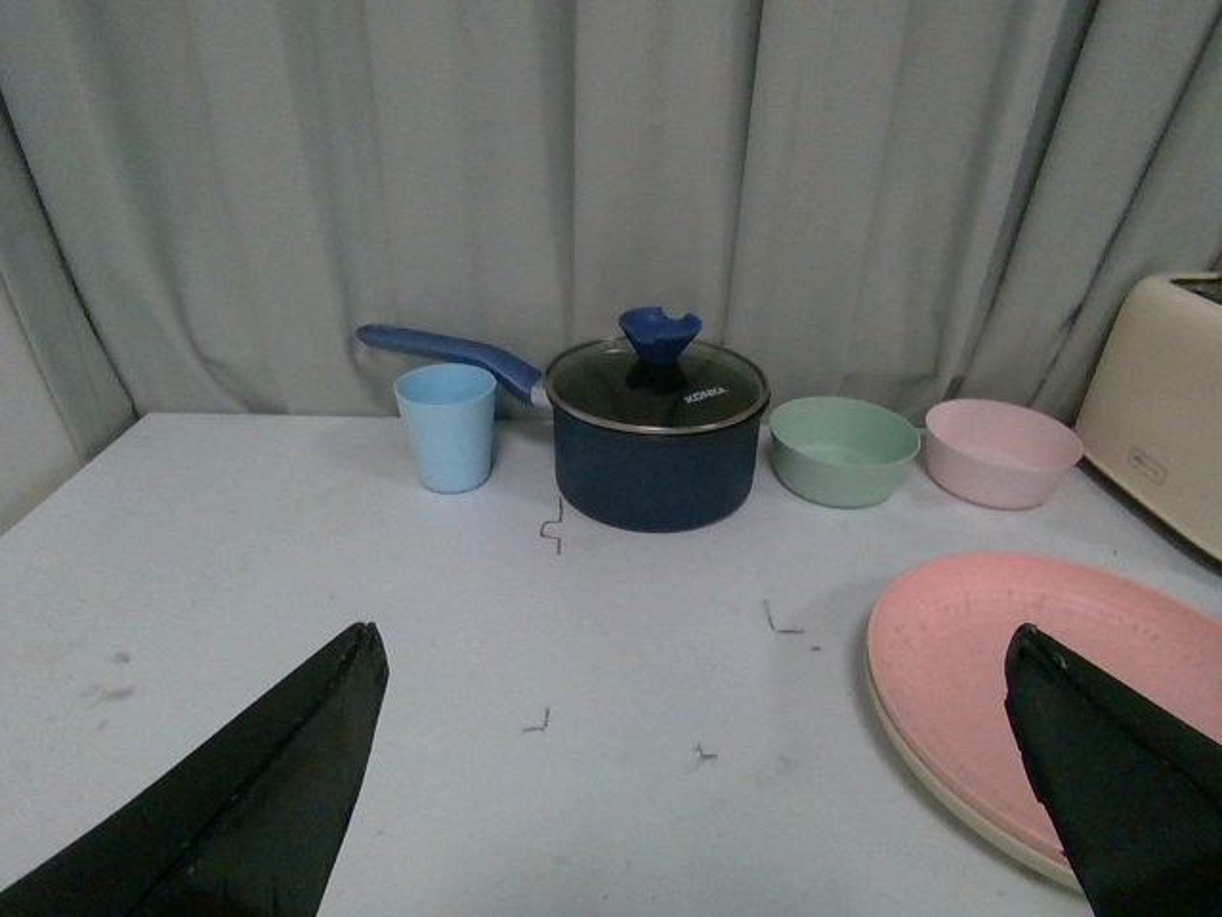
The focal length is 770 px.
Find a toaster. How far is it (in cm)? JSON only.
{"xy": [1148, 425], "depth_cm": 58.4}
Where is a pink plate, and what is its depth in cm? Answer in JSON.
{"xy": [944, 621], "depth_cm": 46.4}
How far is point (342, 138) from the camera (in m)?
0.56
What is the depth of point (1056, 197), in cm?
57.7
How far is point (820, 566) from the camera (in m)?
0.54
